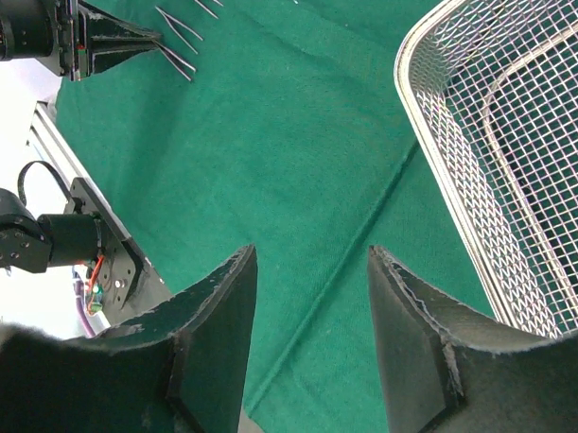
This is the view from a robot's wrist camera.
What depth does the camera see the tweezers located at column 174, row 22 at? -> approx. 42.5 centimeters
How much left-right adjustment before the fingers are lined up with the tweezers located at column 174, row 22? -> 14.6 centimeters to the left
